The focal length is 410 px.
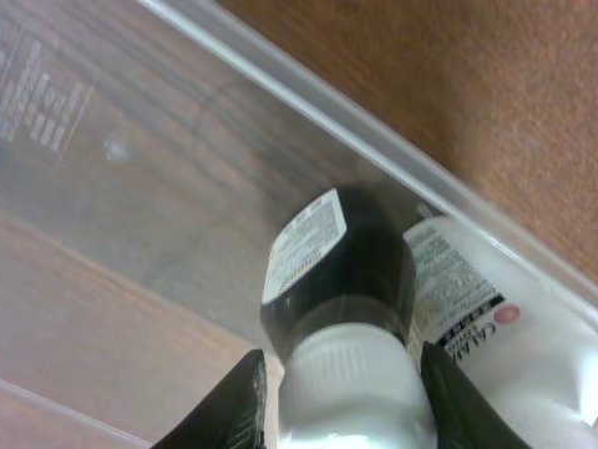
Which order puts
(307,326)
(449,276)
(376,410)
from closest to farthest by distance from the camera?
1. (376,410)
2. (307,326)
3. (449,276)

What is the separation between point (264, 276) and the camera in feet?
0.629

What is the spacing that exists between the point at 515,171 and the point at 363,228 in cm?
9.6

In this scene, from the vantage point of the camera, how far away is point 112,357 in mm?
211

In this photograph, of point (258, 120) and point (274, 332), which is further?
point (258, 120)

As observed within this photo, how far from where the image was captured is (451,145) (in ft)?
0.550

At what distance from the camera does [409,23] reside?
0.153 meters

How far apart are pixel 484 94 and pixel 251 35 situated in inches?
3.79

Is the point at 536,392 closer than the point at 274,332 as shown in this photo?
Yes

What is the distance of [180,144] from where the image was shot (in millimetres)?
172

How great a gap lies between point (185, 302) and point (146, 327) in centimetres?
2.5

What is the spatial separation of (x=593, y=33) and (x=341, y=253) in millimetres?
141

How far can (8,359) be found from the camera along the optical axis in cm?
21.3

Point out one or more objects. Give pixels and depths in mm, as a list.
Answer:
- dark bottle (344, 270): 105 mm
- white bottle (500, 337): 99 mm

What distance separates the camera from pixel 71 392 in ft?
0.720

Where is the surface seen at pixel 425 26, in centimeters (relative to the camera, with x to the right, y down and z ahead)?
(4.9, -7.7, 15.3)

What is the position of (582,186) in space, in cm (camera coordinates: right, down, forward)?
(12.7, -1.7, 17.1)

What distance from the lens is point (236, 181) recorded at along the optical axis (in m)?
0.177
